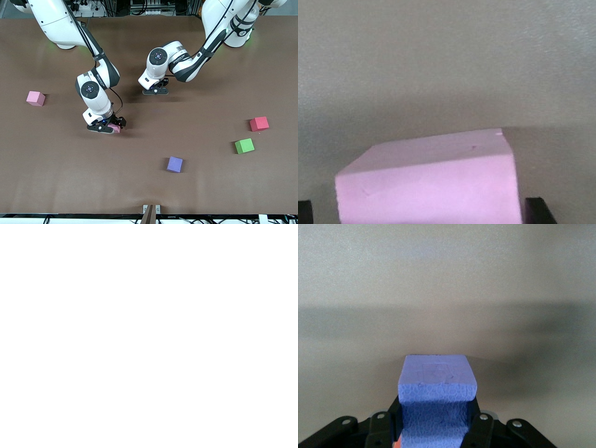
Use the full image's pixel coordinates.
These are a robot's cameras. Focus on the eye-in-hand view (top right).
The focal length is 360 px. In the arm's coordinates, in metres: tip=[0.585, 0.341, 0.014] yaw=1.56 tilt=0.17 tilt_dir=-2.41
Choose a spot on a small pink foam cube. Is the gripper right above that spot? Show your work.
Small pink foam cube: pixel (430, 205)
Where the gripper would land: (420, 203)
Gap right in the image ≈ 0.012 m
Gap up in the image ≈ 0.016 m
Image right, in the arm's axes = (cos(yaw), sin(yaw)) = (cos(1.56), sin(1.56)) = (0.011, 1.000)
Image up, in the arm's axes = (-sin(yaw), cos(yaw)) = (-1.000, 0.011)
Move = gap right × image right + gap up × image up = 0.012 × (0.011, 1.000) + 0.016 × (-1.000, 0.011) = (-0.016, 0.012) m
New position = tip + move = (0.585, 0.341) + (-0.016, 0.012) = (0.569, 0.353) m
Length of the move = √((-0.016)² + 0.012²) = 0.02000 m
Lined up (within 0.02 m)? 0.02000 ≥ 0.02, so no
